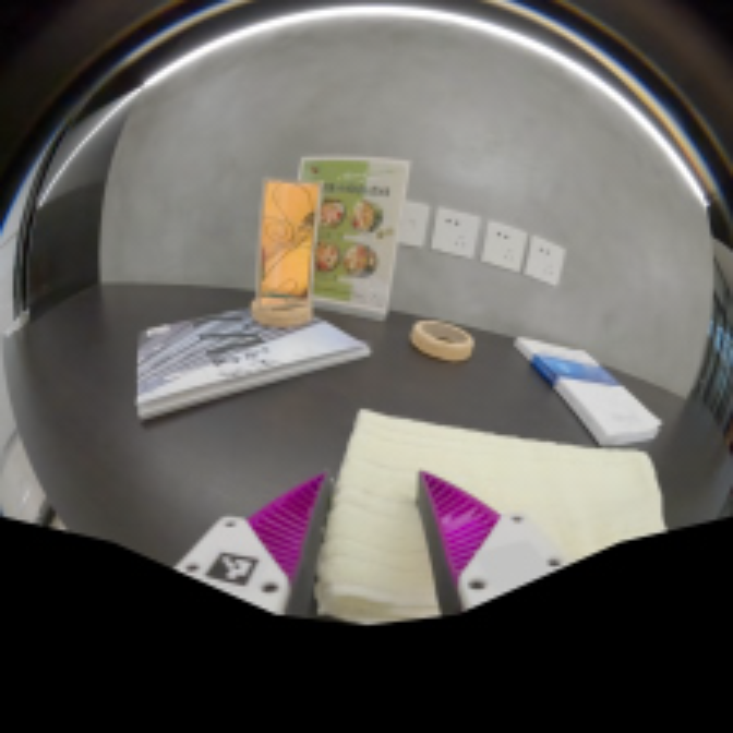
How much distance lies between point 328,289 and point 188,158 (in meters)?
0.57

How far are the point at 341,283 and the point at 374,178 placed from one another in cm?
21.1

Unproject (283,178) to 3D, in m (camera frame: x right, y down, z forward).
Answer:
(-0.179, -0.399, 0.495)

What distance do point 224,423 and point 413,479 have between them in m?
0.18

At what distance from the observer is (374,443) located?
22.1 centimetres

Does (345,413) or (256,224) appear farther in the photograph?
(256,224)

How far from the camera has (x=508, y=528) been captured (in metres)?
0.09

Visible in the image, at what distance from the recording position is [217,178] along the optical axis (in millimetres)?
502

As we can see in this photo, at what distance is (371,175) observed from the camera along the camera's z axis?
0.43m

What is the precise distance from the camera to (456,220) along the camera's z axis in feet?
1.59

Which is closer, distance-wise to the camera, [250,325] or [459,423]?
[459,423]

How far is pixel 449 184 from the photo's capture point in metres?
0.46

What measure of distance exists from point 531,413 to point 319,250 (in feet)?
1.49

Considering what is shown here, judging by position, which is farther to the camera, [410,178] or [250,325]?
[410,178]

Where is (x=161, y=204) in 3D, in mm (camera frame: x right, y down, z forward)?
(-576, -453, 539)

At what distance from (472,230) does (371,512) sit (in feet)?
1.72

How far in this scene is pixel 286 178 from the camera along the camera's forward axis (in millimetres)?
495

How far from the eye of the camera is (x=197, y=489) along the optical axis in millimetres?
171

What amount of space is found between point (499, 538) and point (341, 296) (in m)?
0.51

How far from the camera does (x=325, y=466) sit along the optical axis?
219 millimetres

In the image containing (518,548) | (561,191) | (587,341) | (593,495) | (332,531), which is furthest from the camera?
(587,341)

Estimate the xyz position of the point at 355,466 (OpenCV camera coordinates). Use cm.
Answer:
(-0.9, 7.2, 19.7)

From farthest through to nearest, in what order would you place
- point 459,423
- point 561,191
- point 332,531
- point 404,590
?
point 561,191 > point 459,423 > point 332,531 > point 404,590
